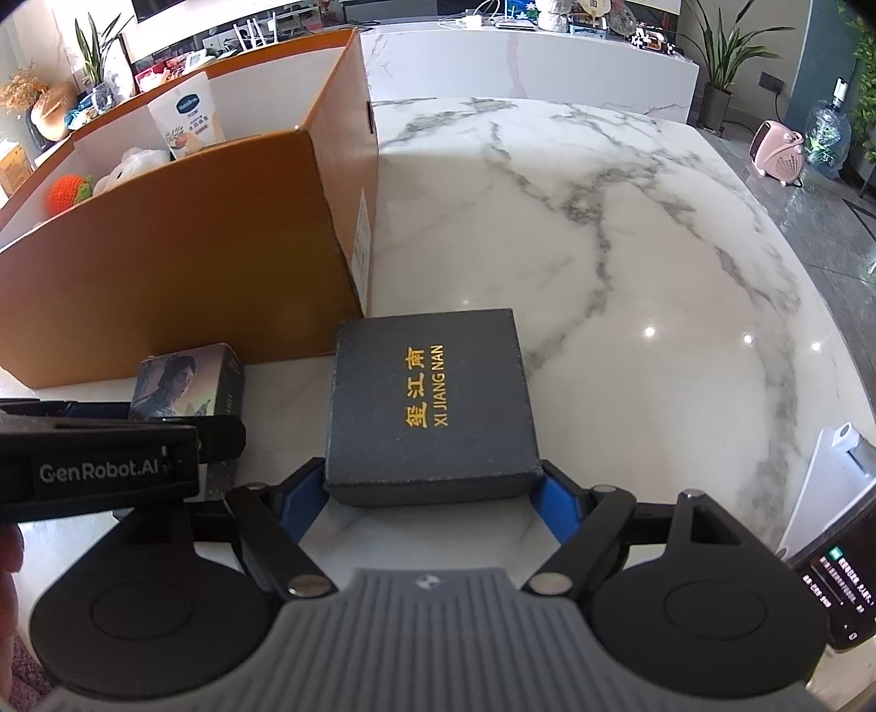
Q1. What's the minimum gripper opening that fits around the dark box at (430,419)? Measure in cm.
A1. The physical width of the dark box at (430,419) comes out to 6.1 cm.

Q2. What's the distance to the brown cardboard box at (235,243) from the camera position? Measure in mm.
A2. The distance from the camera to the brown cardboard box at (235,243) is 131 mm.

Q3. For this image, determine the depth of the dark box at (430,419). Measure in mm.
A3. The dark box at (430,419) lies at roughly 119 mm from the camera.

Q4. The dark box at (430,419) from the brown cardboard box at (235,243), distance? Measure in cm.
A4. The actual distance between the dark box at (430,419) and the brown cardboard box at (235,243) is close to 9.4 cm.

